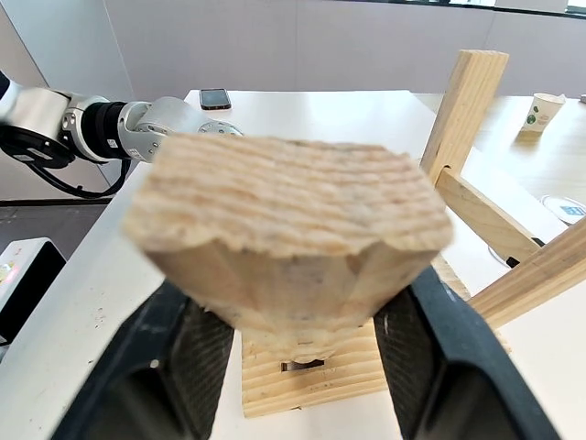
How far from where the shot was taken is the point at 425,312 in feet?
0.198

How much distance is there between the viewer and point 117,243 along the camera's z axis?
36.2 cm

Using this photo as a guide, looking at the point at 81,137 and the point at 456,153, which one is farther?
the point at 81,137

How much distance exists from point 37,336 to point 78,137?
0.206 metres

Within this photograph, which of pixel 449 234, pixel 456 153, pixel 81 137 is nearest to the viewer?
pixel 449 234

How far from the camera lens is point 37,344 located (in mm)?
261

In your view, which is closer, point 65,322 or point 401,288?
point 401,288

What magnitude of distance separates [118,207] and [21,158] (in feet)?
0.402

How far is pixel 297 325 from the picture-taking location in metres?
0.073

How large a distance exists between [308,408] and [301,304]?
0.659ft

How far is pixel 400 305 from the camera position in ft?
0.223

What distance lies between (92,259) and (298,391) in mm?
295

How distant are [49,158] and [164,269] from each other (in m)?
0.371

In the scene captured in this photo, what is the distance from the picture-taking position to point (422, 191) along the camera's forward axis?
6.0 centimetres

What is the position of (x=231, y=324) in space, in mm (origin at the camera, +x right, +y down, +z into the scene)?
(-19, 27, 78)

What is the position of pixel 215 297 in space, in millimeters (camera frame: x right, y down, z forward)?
(-19, 15, 62)

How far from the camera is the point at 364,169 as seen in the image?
0.062 meters

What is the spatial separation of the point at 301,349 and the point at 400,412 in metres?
0.036

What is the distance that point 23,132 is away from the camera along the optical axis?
0.917ft

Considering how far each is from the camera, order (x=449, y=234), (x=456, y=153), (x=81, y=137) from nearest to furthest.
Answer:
(x=449, y=234) → (x=456, y=153) → (x=81, y=137)

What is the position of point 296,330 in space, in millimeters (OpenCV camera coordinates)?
(-1, 28, 76)

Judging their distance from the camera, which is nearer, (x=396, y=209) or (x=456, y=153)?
(x=396, y=209)

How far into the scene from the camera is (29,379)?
238mm
